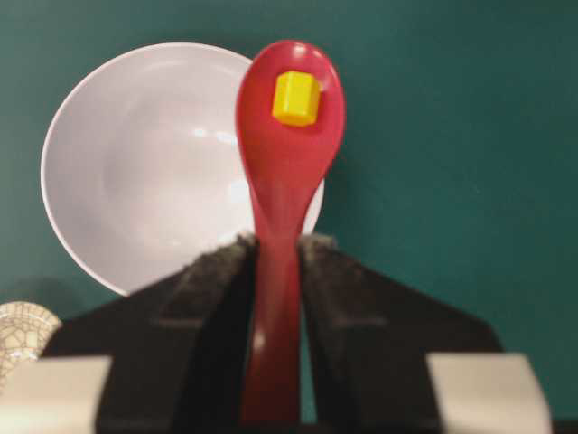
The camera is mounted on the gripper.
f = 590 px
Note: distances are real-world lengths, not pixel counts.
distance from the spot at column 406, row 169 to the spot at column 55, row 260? 24.1 centimetres
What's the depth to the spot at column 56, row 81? 38.2 centimetres
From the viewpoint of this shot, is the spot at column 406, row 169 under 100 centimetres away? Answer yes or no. Yes
